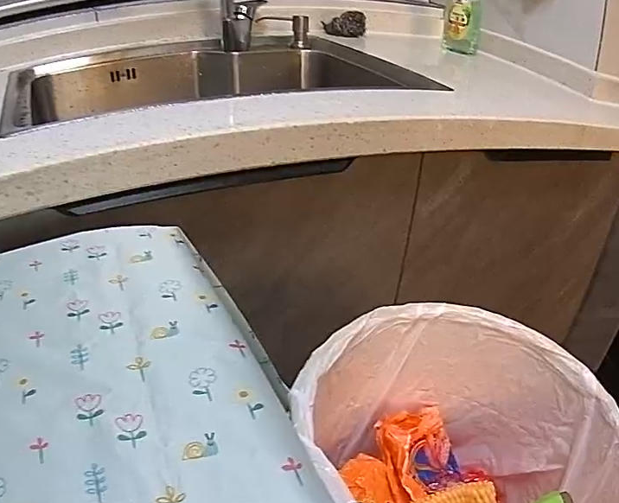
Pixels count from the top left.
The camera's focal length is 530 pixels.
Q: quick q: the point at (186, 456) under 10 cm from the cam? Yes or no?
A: no
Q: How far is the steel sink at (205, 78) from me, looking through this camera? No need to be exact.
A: 92 cm
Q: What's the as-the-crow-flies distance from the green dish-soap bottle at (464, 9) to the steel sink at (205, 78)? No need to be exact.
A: 54 cm
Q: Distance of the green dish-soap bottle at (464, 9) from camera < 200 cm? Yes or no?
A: yes
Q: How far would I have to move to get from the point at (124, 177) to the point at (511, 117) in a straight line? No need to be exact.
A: 46 cm
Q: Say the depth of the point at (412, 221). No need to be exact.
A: 66 cm
